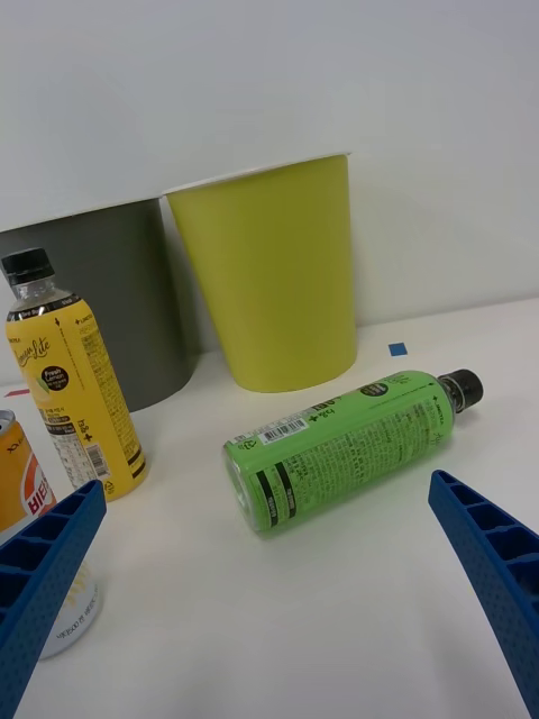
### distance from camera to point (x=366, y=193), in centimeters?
Along the camera's viewing axis, point (x=366, y=193) is 57.1 cm out.

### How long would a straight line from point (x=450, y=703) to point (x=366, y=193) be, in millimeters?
Going straight from point (x=450, y=703) to point (x=366, y=193) covers 532 mm.

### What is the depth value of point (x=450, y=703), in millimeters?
From the lens, point (x=450, y=703) is about 186 mm away.

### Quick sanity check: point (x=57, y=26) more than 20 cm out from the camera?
yep

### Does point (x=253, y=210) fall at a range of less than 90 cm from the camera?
yep

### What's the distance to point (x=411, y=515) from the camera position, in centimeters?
The distance between the lens and point (x=411, y=515) is 28.8 cm.

